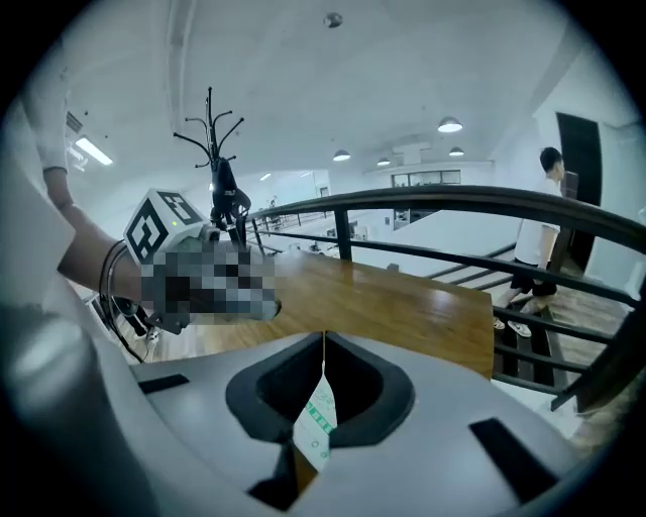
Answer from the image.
Question: What's the depth to the point at (385,334) in centimeters? Leave out the unit.
Answer: 30.3

Question: Need depth of the point at (387,162) from the camera. In centimeters, please. Leave out the unit.
Answer: 546.4

Question: Report the depth difference of the point at (215,158) with respect to the point at (305,309). In centimeters, please. Leave out the unit.
Answer: 17.2

Question: If you stretched a string from the point at (303,224) straight to the point at (387,162), how long would it be in centimeters? Leave out the unit.
Answer: 436.3

Question: Which is nearer to us in this shot, the point at (303,224) or the point at (198,234)?
Answer: point at (198,234)

Question: In the actual world, the point at (305,309) is how far from the point at (385,334) in centimeters? Leave out the unit.
Answer: 22.9

Question: distance camera the point at (417,153)
In centimeters, please. Leave out the unit.
Answer: 458.8

